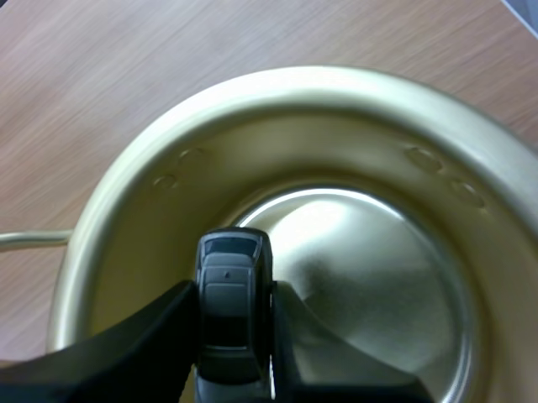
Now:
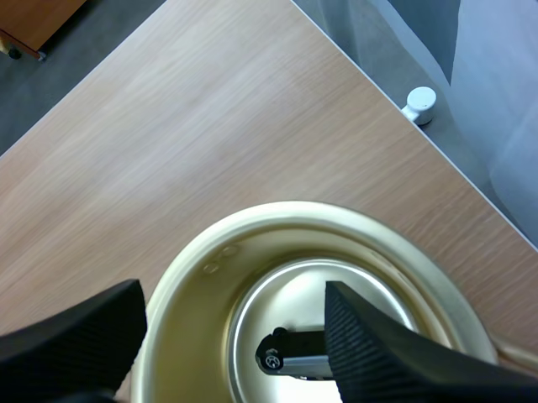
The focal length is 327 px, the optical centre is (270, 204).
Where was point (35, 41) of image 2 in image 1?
out of view
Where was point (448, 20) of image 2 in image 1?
out of view
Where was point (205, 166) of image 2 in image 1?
[195, 60]
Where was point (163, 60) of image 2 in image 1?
out of view
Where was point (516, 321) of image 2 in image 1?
out of view
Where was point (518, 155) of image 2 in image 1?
out of view
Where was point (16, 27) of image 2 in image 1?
out of view
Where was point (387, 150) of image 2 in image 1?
[451, 36]
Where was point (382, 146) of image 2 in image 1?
[444, 30]
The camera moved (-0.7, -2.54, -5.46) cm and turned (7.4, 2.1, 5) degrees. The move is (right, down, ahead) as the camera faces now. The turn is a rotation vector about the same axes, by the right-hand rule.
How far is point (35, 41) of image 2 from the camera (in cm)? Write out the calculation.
In image 1: out of view, so can't triangulate
Depth ≈ 156.4 cm
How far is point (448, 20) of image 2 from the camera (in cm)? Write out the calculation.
In image 1: out of view, so can't triangulate
Depth ≈ 21.6 cm
